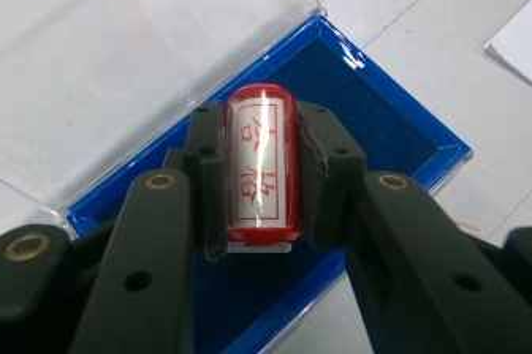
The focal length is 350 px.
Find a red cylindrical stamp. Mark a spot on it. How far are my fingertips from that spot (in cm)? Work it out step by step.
Where the fingertips would meet: pixel (249, 149), depth: about 10.8 cm
Red cylindrical stamp: pixel (260, 130), depth: about 10.3 cm
Ahead = object depth - fingertip depth = 10.3 - 10.8 = -0.5 cm
Right of the fingertips: about 0.3 cm
Down from the fingertips: about -0.6 cm
Straight-line distance = sqrt(ahead^2 + right^2 + down^2) = sqrt((-0.5)^2 + 0.3^2 + (-0.6)^2) = 0.8 cm
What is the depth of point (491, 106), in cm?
14.9
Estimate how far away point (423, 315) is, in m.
0.053
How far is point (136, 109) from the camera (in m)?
0.155
